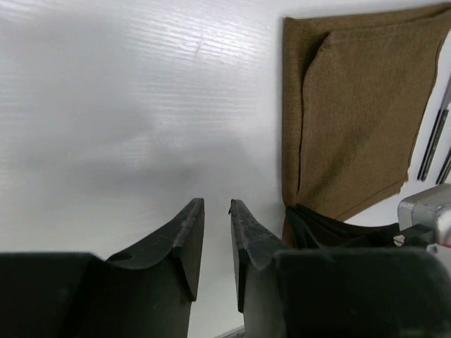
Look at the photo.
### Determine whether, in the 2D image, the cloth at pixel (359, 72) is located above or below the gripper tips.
The cloth at pixel (359, 72) appears above the gripper tips in the 2D image.

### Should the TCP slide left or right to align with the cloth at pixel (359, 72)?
Right, as far as I can tell.

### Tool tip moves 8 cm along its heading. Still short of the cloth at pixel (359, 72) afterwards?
yes

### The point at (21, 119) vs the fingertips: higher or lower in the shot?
The point at (21, 119) is higher in the shot.

